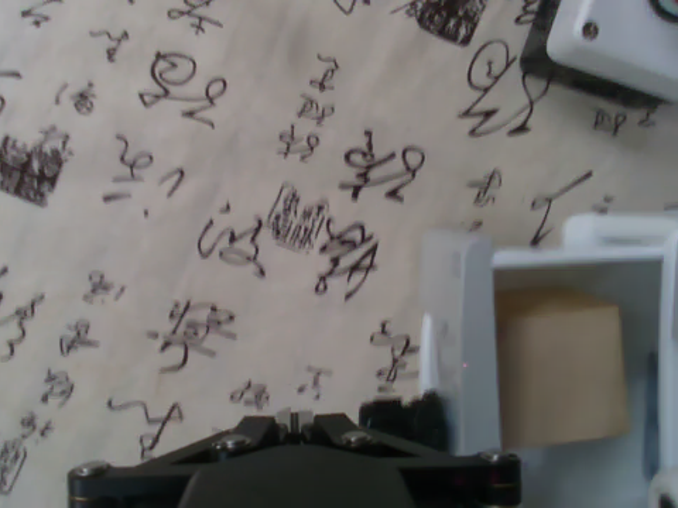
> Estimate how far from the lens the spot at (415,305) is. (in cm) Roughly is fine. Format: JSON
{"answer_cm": 32}
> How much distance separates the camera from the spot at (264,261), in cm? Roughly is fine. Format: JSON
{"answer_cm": 31}
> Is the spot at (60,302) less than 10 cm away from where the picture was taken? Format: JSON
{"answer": false}
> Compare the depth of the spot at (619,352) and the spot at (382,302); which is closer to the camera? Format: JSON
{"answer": "spot at (619,352)"}
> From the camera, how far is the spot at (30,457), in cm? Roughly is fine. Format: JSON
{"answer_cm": 31}
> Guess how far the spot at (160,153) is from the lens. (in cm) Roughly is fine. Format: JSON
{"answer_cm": 30}
